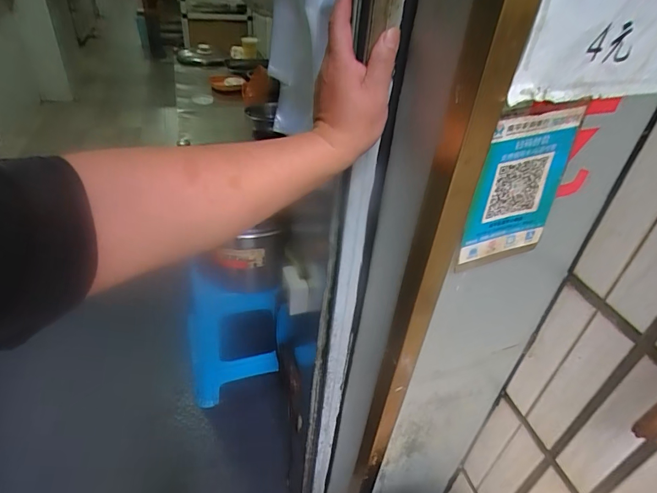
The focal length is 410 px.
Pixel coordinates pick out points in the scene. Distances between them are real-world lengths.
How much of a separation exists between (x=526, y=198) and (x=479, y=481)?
61.2 centimetres

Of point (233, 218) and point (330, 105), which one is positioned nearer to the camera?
point (233, 218)

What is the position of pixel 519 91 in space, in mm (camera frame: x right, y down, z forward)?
(141, -115, 302)

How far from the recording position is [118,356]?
138.8cm

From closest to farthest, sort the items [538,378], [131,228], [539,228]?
[131,228] < [539,228] < [538,378]

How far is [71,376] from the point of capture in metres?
1.37

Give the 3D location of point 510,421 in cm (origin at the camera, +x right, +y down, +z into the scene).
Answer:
(29.4, 28.1, 65.9)

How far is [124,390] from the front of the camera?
138.0 cm

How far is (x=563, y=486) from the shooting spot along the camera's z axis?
565 millimetres

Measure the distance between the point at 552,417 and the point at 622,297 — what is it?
21.3cm

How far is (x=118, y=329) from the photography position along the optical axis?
1.37 meters

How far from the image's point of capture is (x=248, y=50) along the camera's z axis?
171.2cm

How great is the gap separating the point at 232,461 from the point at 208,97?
1.22 metres

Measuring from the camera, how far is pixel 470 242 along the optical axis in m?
0.39

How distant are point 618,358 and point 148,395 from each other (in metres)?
1.36

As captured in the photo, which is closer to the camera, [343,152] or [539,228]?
[343,152]

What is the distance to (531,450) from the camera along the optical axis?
2.028 feet

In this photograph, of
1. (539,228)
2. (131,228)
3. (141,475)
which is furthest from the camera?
(141,475)

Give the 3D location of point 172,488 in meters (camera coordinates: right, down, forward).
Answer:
(-0.457, 0.710, 1.199)

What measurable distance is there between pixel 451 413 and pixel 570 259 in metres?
0.29

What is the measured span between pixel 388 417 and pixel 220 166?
404 mm

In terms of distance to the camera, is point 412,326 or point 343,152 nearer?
point 343,152

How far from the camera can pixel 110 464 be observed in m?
1.25
